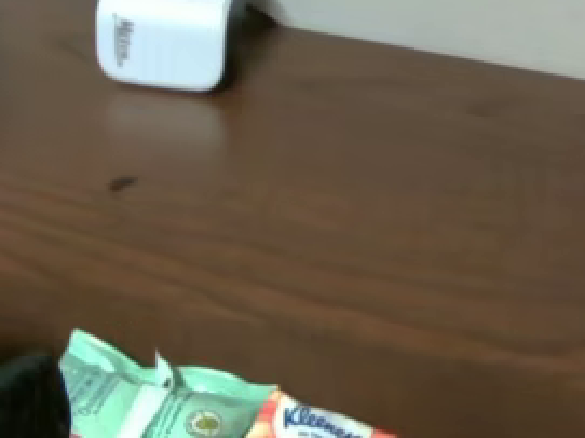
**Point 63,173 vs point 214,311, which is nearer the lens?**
point 214,311

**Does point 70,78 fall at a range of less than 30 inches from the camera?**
yes

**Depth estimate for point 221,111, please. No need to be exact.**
approx. 19 inches

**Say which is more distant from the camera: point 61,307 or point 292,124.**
point 292,124

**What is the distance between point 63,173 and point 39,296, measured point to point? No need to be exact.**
approx. 4 inches

